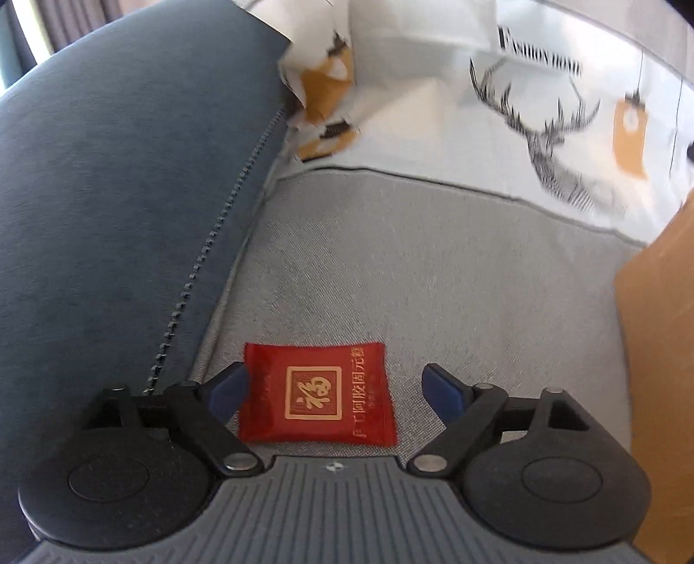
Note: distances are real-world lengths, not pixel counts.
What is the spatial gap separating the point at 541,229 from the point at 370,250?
0.14 metres

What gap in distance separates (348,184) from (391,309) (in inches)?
4.32

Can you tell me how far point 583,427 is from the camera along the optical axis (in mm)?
63

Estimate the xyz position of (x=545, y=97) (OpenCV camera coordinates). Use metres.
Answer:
(0.252, -0.233, 0.277)

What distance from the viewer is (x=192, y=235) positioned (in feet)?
0.55

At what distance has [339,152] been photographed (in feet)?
0.86

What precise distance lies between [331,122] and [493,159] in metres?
0.17

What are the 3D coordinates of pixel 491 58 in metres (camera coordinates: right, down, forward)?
(0.170, -0.255, 0.256)

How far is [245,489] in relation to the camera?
0.05 metres

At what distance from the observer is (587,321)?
0.591 ft

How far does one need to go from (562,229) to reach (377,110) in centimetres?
20.9

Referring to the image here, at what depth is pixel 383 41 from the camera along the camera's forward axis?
265mm

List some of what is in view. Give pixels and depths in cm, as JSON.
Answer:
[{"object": "dark blue cushion", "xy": [109, 195], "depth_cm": 10.4}, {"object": "small red packet", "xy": [317, 395], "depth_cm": 15.8}, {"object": "grey sofa seat", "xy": [434, 277], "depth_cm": 20.1}]

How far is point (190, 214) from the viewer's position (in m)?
0.16

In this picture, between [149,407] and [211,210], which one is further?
[211,210]

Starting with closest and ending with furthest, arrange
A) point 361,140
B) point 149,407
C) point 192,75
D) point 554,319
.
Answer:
point 149,407 → point 192,75 → point 554,319 → point 361,140

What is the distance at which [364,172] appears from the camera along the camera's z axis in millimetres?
247

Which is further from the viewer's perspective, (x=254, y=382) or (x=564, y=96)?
(x=564, y=96)
